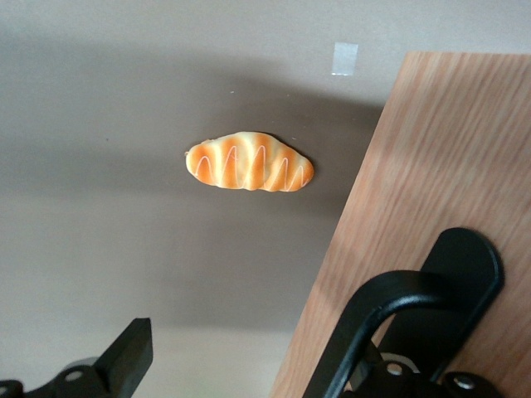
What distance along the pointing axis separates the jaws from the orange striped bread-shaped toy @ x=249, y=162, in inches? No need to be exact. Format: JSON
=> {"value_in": 7}
